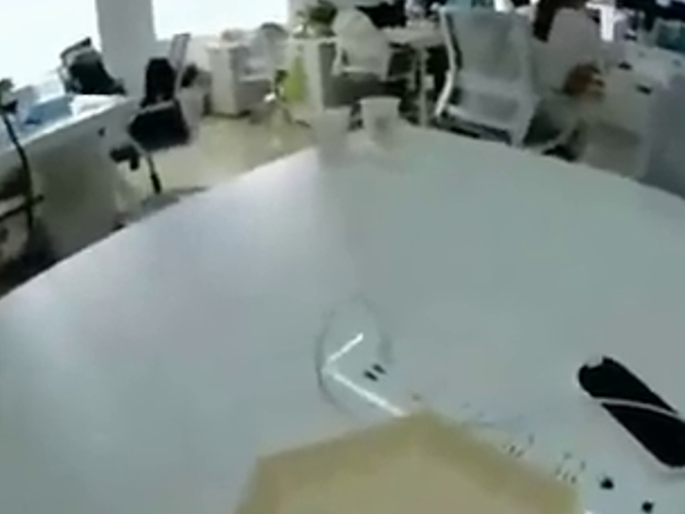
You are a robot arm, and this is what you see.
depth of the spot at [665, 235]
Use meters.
Roughly 0.533 meters.

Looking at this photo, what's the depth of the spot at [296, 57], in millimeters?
Roughly 3834 millimeters from the viewpoint.

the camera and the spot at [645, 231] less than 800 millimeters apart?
yes

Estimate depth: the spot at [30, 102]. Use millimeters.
Around 2016 millimeters.

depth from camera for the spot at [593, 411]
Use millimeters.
309 millimeters or so.

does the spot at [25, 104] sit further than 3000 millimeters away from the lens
no

